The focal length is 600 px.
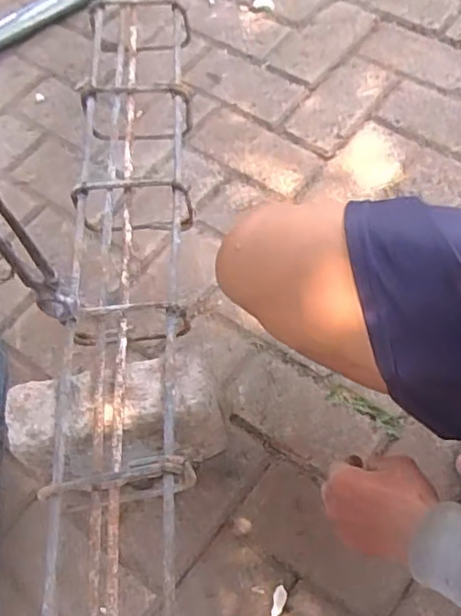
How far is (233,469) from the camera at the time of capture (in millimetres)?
704

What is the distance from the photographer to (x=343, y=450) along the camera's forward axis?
701 millimetres

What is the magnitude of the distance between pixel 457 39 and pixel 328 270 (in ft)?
2.24

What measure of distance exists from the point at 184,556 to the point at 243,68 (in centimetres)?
76.4

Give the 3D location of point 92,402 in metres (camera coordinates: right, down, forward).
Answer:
(-0.138, 0.100, 0.600)

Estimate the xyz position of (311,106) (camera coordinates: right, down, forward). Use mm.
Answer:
(129, -302, 973)

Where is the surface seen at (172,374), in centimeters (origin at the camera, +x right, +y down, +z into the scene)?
(-5.7, 7.1, 60.1)

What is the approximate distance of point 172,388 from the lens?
23.24 inches

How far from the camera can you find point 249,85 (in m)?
1.00

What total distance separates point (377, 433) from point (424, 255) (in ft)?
0.92

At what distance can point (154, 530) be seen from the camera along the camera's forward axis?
2.225ft

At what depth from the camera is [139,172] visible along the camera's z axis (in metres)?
0.93

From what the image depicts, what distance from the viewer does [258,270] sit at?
563 mm

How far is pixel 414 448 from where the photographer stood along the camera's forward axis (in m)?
0.69

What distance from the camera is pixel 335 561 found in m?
0.64
